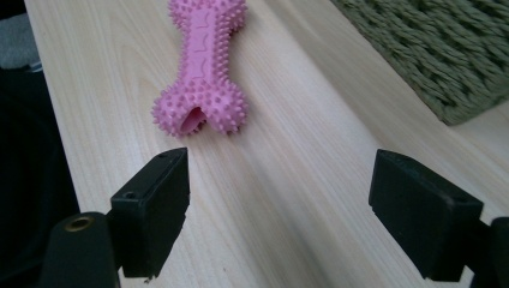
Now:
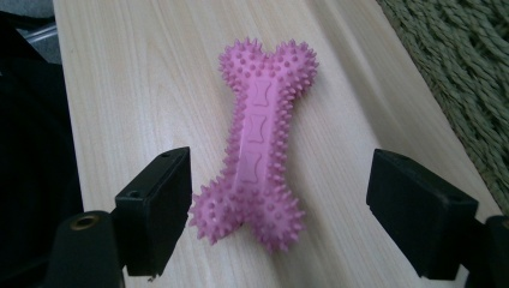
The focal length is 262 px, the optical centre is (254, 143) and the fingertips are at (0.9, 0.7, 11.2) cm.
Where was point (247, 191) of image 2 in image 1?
[197, 83]
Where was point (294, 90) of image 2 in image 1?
[229, 18]
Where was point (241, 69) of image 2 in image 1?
[184, 6]
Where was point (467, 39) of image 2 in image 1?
out of view
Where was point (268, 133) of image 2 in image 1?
[209, 44]
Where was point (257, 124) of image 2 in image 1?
[200, 39]
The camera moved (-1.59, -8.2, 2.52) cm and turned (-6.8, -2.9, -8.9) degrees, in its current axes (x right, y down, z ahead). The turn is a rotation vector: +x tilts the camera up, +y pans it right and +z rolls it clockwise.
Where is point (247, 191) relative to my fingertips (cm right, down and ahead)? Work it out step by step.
Same point in image 1: (197, 83)
Lens distortion: small
Corrected for the turn = (197, 83) rotated by (6.8, 2.9, 8.9) degrees = (222, 43)
Shift in y = 43 - 191 = -148 px
Pixels from centre = 43 - 143 = -100 px
Depth = (focal length · move down - pixels from centre · move ahead) / shift = (262 · (-8.2) - (-100) · 2.52) / (-148) = (-2148.4 - (-252)) / (-148) = -1896.4 / (-148) = 12.8 cm
Right of the camera = (x - centre x) · depth / focal length = (247 - 254) · 12.8 / 262 = -0.3 cm
Down from the camera = (y - centre y) · depth / focal length = (191 - 143) · 12.8 / 262 = 2.3 cm
From the fingertips = (right, down, depth) - fingertips = (-0.3, 2.3, 12.8) - (0.9, 0.7, 11.2) = (-1.2, 1.6, 1.6) cm
Between the fingers? no
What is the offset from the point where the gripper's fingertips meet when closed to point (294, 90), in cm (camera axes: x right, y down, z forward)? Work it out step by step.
Same point in image 1: (229, 18)
Lens distortion: small
Corrected for the turn = (229, 18) rotated by (6.8, 2.9, 8.9) degrees = (264, -24)
Shift in y = -24 - 90 = -114 px
Pixels from centre = -24 - 143 = -167 px
Depth = (focal length · move down - pixels from centre · move ahead) / shift = (262 · (-8.2) - (-167) · 2.52) / (-114) = (-2148.4 - (-420.84)) / (-114) = -1727.56 / (-114) = 15.2 cm
Right of the camera = (x - centre x) · depth / focal length = (294 - 254) · 15.2 / 262 = 2.3 cm
Down from the camera = (y - centre y) · depth / focal length = (90 - 143) · 15.2 / 262 = -3.1 cm
From the fingertips = (right, down, depth) - fingertips = (2.3, -3.1, 15.2) - (0.9, 0.7, 11.2) = (1.4, -3.8, 4.0) cm
Between the fingers? no
